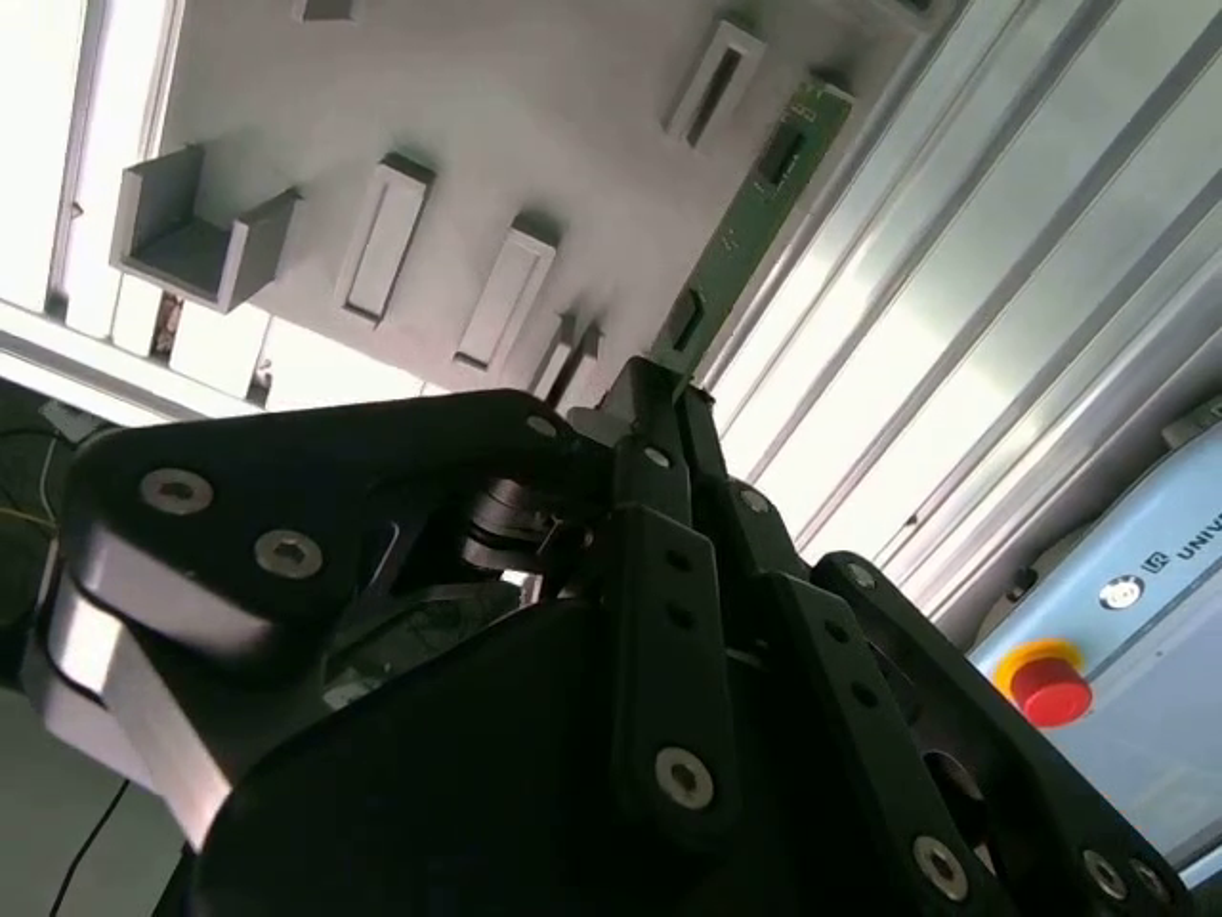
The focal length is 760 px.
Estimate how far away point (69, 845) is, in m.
1.523
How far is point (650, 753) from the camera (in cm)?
6.4
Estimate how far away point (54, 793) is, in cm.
155.4
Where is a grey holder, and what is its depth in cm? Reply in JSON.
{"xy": [214, 266], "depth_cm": 25.2}
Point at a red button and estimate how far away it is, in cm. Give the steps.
Pixel: (1051, 692)
Endpoints: (1029, 663), (1072, 721)
Apparent size = √((1072 − 1029)² + (721 − 663)²) = 72 px
Actual size ≈ 3.1 cm
Distance = focal length × actual size ÷ apparent size = 760 × 3.1 ÷ 72 = 32.7 cm
